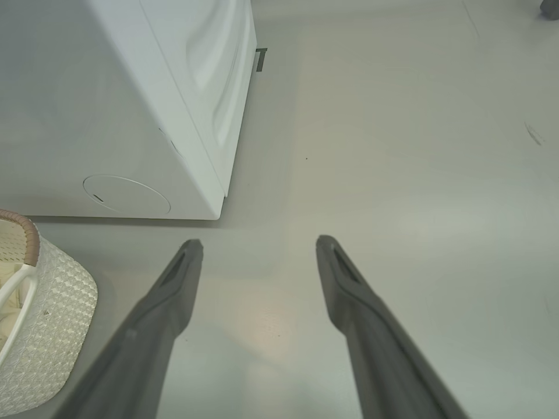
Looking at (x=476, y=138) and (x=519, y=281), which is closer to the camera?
(x=519, y=281)

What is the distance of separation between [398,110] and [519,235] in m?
0.242

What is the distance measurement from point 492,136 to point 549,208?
0.122 m

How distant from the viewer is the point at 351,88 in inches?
19.69

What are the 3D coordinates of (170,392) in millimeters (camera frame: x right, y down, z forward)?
(-127, 214, 317)

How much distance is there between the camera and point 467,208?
378mm

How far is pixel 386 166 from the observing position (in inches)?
16.56

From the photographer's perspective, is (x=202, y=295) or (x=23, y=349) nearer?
(x=23, y=349)

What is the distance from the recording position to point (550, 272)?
1.088 ft

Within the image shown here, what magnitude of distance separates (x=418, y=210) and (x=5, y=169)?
0.511 metres

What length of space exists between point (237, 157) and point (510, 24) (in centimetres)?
55.7

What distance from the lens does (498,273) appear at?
0.338 metres

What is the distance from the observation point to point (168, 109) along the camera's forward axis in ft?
0.770

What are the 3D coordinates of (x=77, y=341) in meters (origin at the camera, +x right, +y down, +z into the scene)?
(-0.249, 0.163, 0.326)

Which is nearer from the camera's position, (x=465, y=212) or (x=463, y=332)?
(x=463, y=332)

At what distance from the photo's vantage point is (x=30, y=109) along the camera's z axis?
0.702 ft

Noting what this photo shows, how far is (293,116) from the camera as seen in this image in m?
0.488

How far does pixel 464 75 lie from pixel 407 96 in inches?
4.11

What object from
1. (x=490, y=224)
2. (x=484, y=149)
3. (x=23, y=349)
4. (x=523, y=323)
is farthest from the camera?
(x=484, y=149)

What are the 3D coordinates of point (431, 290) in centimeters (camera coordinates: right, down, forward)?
(17.4, 9.3, 33.6)

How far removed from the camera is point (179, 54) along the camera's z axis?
0.251 meters

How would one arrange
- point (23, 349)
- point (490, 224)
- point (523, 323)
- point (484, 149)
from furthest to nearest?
point (484, 149) > point (490, 224) > point (523, 323) > point (23, 349)

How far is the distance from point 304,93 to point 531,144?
0.346m
